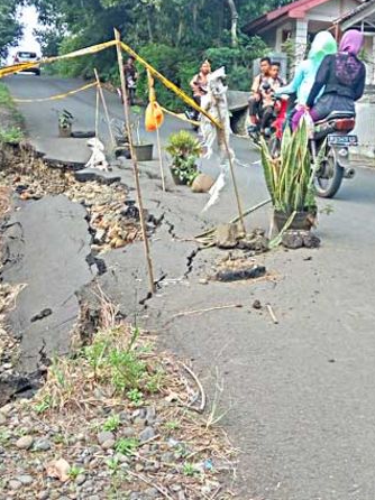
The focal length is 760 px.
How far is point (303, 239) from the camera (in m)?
5.89
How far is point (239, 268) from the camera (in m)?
5.30
